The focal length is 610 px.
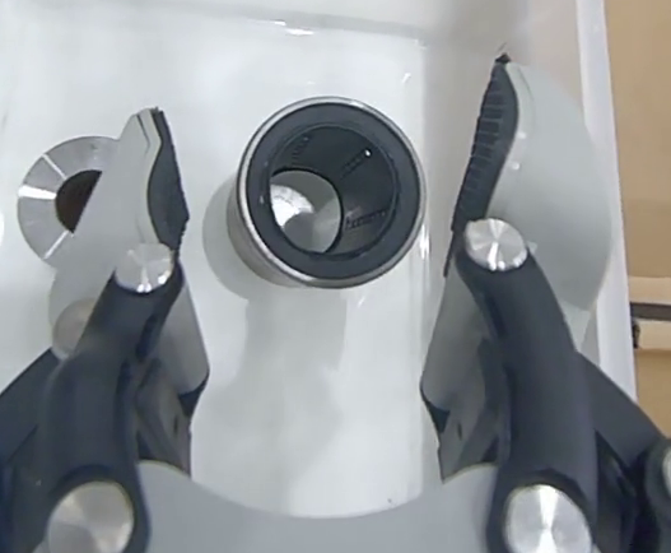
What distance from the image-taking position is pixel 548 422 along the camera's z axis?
74 mm

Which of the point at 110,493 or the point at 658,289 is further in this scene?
the point at 658,289

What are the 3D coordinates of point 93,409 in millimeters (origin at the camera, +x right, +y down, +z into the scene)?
(-28, 15, 76)

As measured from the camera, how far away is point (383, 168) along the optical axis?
0.170 metres

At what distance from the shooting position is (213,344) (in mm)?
227

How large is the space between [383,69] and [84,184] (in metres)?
0.126

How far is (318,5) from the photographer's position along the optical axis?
0.731 feet

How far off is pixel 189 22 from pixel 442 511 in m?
0.209

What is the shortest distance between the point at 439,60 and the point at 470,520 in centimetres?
20.6

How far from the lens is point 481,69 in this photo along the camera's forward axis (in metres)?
0.209

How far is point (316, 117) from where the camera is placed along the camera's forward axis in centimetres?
16.4

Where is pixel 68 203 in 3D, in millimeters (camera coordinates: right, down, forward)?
(-76, -20, 173)

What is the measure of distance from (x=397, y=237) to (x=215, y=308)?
88mm

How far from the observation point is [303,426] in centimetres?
23.4

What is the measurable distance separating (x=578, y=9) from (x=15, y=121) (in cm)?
19.3

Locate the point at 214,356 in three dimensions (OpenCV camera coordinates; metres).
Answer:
(-0.043, 0.027, 0.227)

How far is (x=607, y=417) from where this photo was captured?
84 mm

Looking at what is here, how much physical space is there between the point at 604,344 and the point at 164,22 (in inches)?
7.38

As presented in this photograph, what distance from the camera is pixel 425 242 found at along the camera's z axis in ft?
0.794
